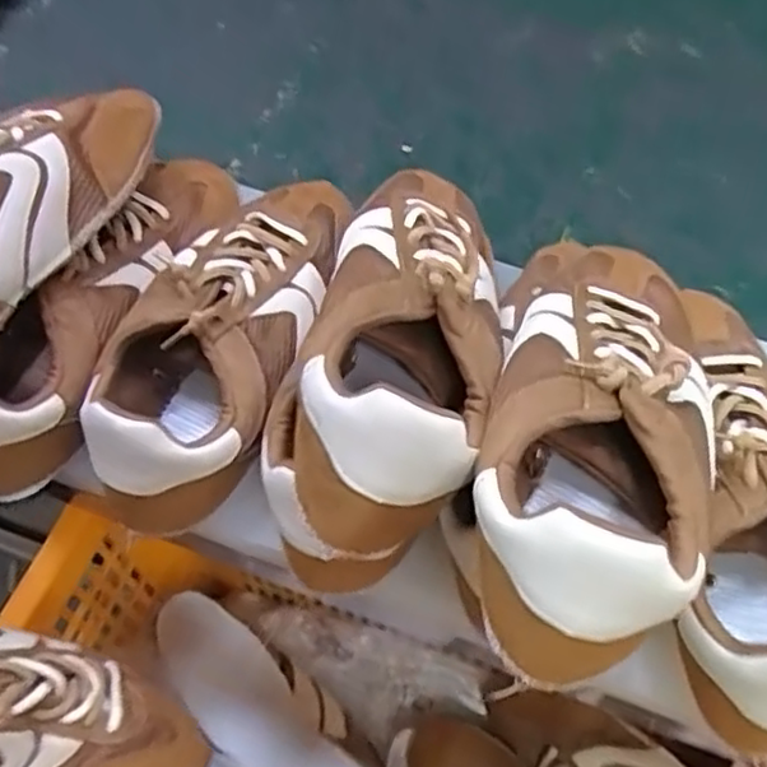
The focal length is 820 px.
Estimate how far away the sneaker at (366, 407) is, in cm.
40.9
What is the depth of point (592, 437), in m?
0.348
